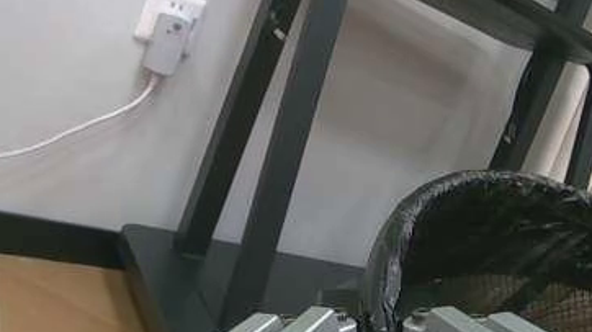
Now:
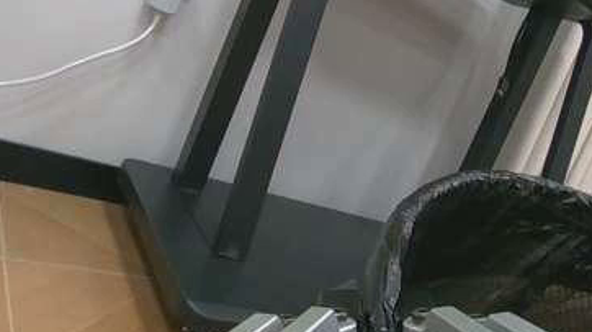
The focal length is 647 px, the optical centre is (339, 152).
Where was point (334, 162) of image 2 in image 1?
[340, 215]
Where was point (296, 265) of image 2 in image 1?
out of view
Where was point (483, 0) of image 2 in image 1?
[485, 44]
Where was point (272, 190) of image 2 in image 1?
[277, 247]
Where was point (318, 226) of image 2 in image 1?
[326, 285]
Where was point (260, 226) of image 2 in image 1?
[267, 291]
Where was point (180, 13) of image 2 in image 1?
[178, 74]
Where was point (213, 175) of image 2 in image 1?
[217, 237]
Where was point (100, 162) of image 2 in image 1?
[99, 228]
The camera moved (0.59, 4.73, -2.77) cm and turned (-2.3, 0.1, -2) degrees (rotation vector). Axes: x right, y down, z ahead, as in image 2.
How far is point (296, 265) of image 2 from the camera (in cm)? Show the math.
In image 1: out of view, so can't triangulate
Depth by eye ≈ 85.9 cm
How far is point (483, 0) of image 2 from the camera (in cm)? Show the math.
In image 1: (485, 44)
Lens distortion: small
With the camera's turn undone = (485, 44) rotated by (2.3, -0.1, 2) degrees = (489, 22)
Disparity in y = 22 - 0 = 22 px
Pixels from centre = 22 - 152 = -130 px
Depth = (focal length × move down - pixels from centre × move ahead) / disparity = (647 × 4.73 - (-130) × (-2.77)) / 22 = (3060.31 - 360.1) / 22 = 2700.21 / 22 = 122.7 cm
